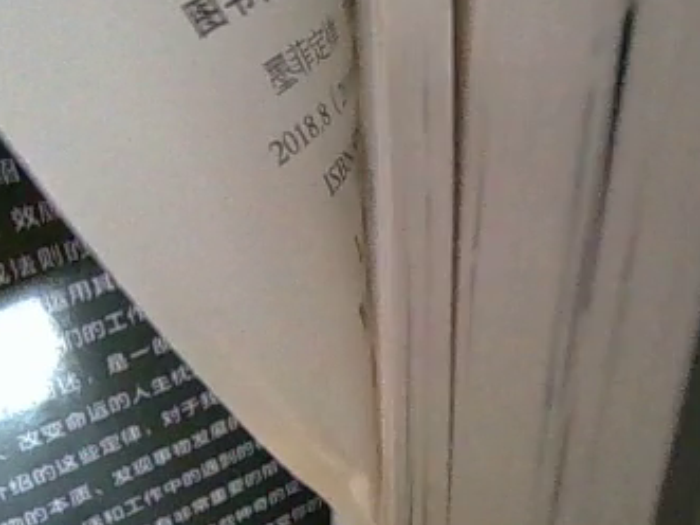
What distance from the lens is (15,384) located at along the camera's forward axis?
0.130 metres

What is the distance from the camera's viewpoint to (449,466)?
69mm

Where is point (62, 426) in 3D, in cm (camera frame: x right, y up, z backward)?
(-4.4, -2.5, -13.5)

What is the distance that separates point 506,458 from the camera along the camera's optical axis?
0.063 meters

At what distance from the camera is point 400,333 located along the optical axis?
7.1 cm

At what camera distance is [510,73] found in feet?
0.184

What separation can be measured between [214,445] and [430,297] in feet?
0.303

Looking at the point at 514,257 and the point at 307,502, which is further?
the point at 307,502

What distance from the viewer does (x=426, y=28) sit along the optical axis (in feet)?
0.205

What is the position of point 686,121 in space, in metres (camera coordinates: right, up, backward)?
(0.019, 0.008, -0.046)

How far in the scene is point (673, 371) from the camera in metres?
0.050

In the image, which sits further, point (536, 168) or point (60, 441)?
point (60, 441)

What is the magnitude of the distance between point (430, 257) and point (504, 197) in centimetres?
1.0

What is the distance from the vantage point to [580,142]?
52mm

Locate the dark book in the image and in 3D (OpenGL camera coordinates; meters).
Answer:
(512, 288), at (0.012, -0.002, -0.060)

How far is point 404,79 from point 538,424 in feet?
0.093
